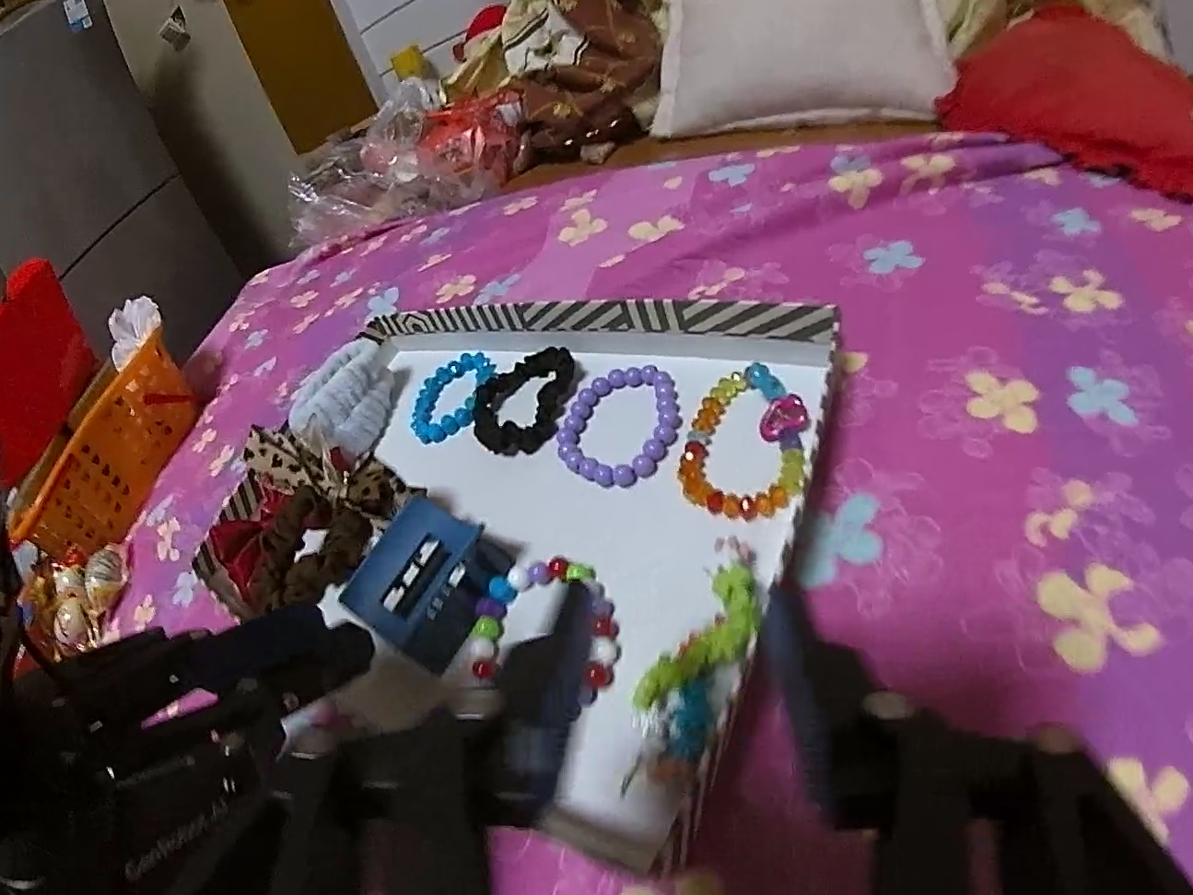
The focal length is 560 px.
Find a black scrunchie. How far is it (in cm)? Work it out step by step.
Pixel: (498, 435)
Edge pixels: (474, 435), (573, 382)
Size in the image = √((573 − 474)² + (435 − 382)²) = 112 px
True size ≈ 6.0 cm
Distance from the camera = focal length × true size ÷ size in the image = 560 × 6.0 ÷ 112 = 30.0 cm
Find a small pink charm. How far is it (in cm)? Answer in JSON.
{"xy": [785, 415], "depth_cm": 24.2}
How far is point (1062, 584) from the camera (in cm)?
16.4
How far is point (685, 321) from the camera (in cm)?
27.4
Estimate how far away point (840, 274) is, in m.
0.316
